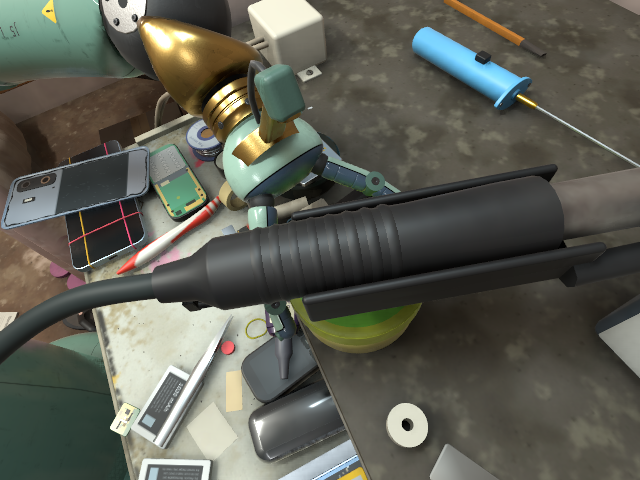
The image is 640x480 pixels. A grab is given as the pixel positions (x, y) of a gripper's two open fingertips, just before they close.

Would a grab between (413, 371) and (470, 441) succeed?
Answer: No

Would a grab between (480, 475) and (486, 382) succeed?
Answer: No

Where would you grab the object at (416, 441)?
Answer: [[383, 388], [429, 468]]

